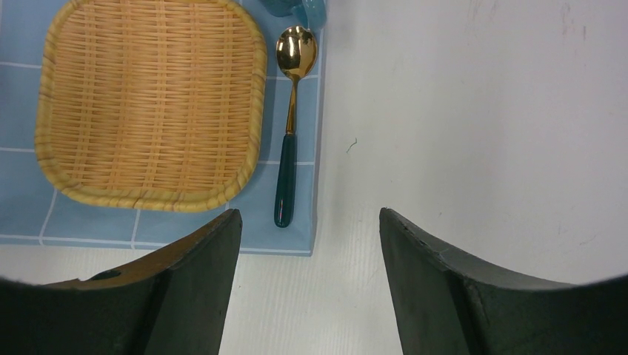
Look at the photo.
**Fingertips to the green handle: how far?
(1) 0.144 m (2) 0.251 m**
1

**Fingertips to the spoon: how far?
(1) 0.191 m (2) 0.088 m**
1

